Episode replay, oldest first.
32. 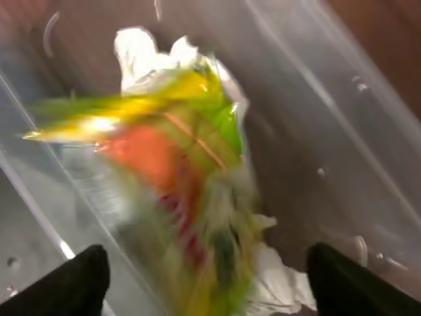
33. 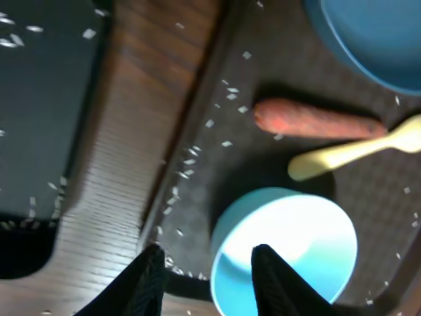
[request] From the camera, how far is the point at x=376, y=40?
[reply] Approximately 229 millimeters
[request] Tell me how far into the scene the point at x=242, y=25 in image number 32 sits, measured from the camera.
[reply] Approximately 207 millimeters
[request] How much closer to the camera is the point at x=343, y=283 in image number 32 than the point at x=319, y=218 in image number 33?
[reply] 168 millimeters
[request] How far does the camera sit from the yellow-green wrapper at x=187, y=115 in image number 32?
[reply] Approximately 156 millimeters
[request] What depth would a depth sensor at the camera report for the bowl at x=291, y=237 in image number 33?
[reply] Approximately 259 millimeters
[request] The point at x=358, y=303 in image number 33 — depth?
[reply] Approximately 314 millimeters
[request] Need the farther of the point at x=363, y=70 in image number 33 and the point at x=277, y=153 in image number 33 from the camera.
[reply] The point at x=277, y=153 in image number 33
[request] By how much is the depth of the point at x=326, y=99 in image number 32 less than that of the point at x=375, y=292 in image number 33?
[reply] 113 millimeters
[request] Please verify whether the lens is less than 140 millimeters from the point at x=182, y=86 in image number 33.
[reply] No
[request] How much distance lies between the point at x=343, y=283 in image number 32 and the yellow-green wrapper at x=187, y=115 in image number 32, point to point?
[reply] Approximately 111 millimeters
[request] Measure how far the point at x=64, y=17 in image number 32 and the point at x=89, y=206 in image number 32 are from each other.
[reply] Approximately 141 millimeters
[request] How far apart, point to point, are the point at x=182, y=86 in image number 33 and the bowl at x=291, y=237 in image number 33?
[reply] Approximately 164 millimeters
